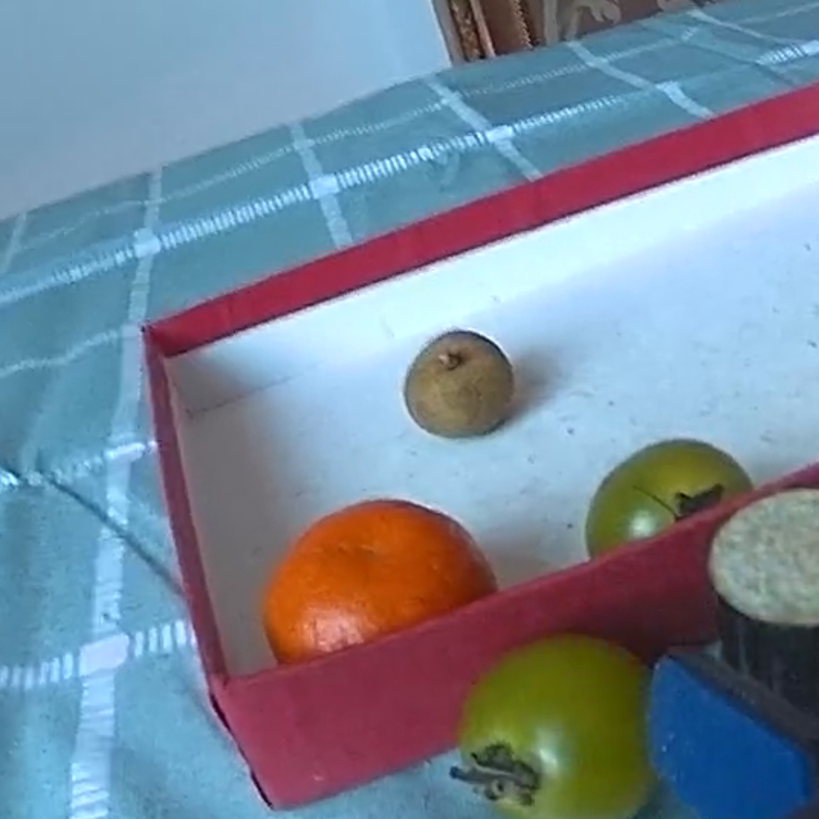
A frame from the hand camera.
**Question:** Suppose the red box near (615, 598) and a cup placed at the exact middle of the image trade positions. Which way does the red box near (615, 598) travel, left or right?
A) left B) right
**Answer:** A)

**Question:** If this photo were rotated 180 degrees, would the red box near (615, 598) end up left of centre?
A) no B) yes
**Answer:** B)

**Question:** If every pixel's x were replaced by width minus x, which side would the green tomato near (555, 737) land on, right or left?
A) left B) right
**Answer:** A)

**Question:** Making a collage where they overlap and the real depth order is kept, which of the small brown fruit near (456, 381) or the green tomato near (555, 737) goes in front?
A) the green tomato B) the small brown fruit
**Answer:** A)

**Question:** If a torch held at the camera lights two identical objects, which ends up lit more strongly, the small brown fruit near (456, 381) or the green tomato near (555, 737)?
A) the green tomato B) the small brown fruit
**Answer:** A)

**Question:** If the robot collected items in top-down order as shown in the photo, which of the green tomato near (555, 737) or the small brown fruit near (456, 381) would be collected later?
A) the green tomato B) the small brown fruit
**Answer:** A)

